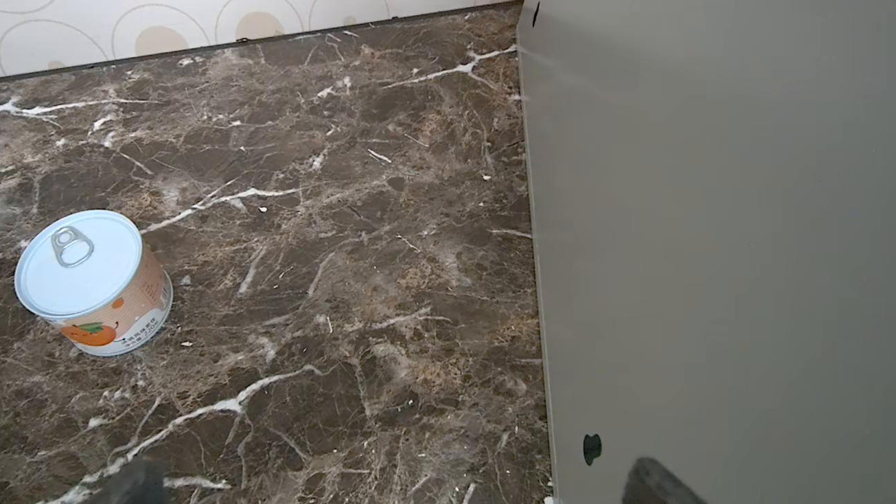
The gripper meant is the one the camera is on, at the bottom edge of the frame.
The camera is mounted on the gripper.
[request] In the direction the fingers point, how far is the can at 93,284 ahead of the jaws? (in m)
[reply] 0.187
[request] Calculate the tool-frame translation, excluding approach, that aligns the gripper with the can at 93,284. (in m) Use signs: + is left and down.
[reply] [0.186, 0.074]
